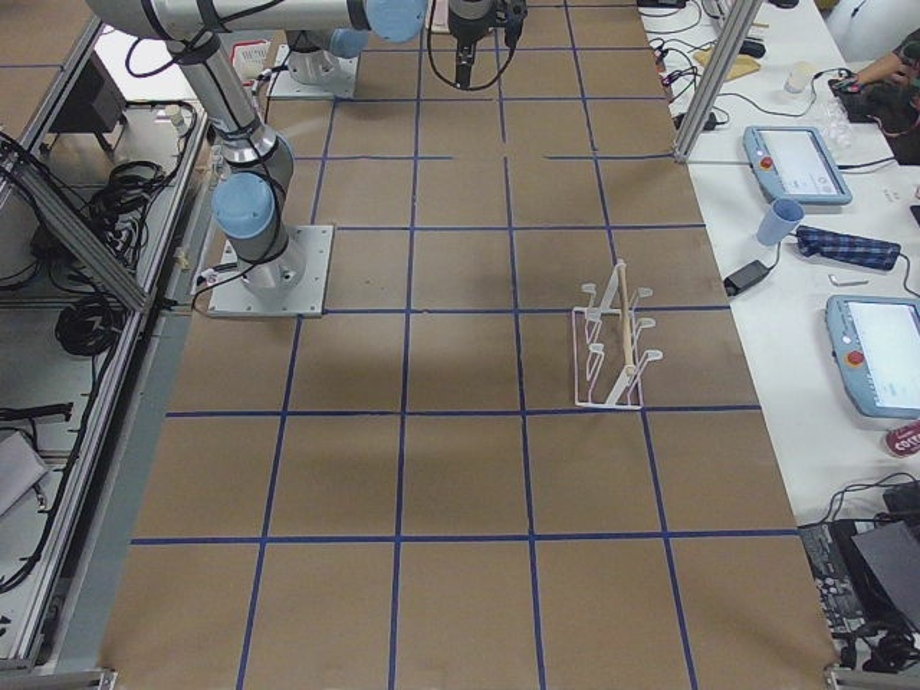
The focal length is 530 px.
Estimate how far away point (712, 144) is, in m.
1.536
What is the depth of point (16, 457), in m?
1.637
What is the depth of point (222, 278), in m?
1.207
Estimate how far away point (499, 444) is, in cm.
102.8
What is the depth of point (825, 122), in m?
1.584
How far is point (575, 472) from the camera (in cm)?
100.0
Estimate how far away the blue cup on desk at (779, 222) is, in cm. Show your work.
Real size ≈ 12.1 cm
Endpoints: (765, 244), (793, 201)
Size in pixels = sqrt((793 - 765)^2 + (244 - 201)^2) = 51 px
Distance from the camera = focal length * real size / size in pixels = 530 * 12.1 / 51 = 125.7 cm
